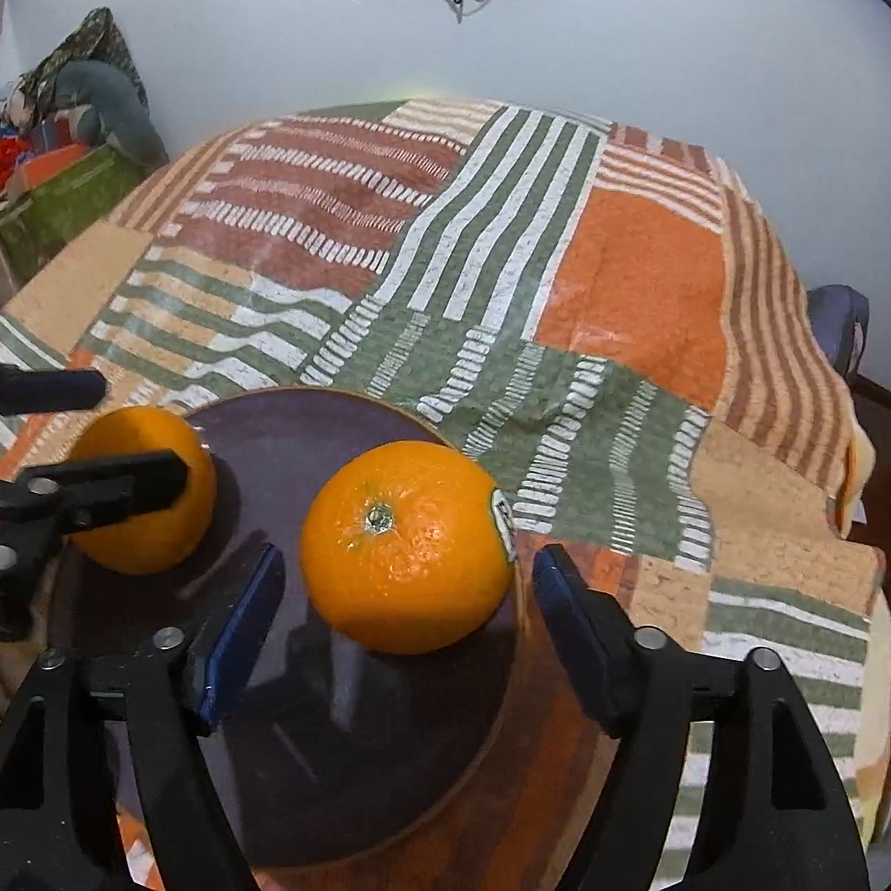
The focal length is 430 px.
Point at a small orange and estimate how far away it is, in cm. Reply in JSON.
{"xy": [409, 557], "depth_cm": 10.7}
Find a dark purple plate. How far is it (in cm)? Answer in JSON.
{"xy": [342, 744], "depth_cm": 11.1}
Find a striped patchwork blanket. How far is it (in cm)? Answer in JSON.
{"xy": [576, 295], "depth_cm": 22.5}
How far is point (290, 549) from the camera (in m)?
0.159
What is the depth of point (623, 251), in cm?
23.7
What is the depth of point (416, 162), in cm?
29.0
